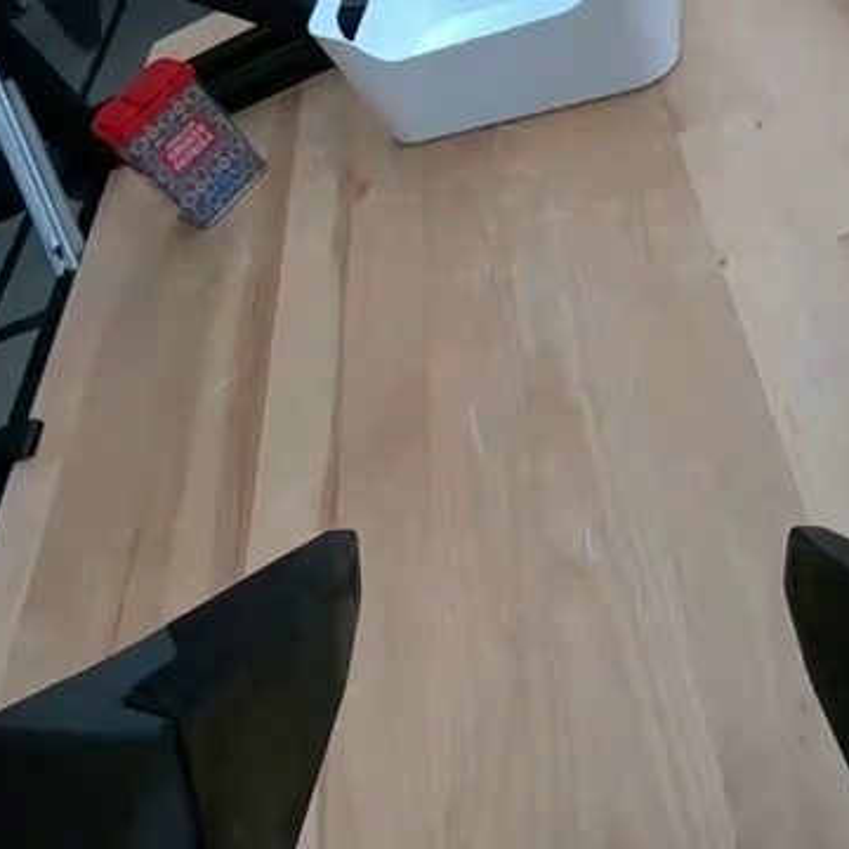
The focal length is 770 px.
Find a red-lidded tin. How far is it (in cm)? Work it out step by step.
Position in the image: (170, 130)
Endpoints: (146, 177), (218, 105)
Size in the image = sqrt((218 - 146)^2 + (177 - 105)^2) = 102 px
Real size ≈ 6.4 cm
Depth = focal length * real size / size in the image = 770 * 6.4 / 102 = 48.3 cm
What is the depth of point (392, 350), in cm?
38.0
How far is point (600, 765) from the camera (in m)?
0.24
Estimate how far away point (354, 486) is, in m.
0.34
